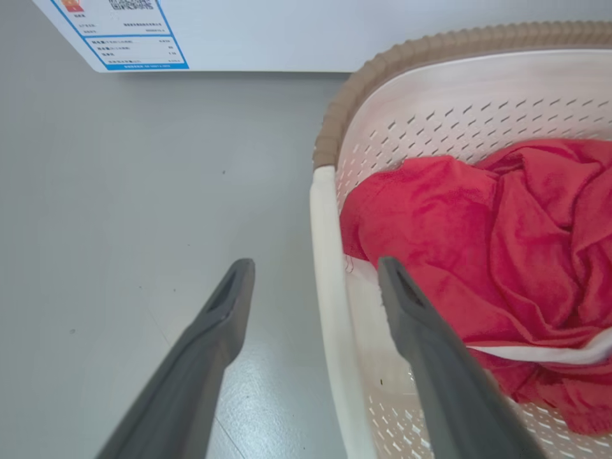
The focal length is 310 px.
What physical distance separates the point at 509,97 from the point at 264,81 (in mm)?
203

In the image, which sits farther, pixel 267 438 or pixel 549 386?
pixel 267 438

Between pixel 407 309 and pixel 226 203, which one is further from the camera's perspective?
pixel 226 203

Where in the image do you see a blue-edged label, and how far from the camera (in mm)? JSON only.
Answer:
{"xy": [120, 31], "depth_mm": 223}

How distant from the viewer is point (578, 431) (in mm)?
182

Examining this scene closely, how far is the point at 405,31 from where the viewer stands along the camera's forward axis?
0.219m

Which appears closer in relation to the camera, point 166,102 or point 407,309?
point 407,309

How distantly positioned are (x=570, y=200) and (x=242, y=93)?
0.907 ft

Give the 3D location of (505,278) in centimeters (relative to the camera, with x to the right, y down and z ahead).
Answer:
(14.3, 3.5, 21.7)

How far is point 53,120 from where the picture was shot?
283 millimetres

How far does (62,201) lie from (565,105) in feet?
1.290

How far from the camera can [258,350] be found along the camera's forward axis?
258 millimetres

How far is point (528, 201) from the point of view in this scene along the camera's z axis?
215mm

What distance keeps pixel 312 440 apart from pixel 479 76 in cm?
27.8

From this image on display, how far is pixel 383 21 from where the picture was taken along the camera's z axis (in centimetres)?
21.0

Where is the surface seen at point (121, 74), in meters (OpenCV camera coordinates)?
(-0.171, -0.143, 0.288)

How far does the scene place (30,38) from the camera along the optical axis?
29.3 centimetres

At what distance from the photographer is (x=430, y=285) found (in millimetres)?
225
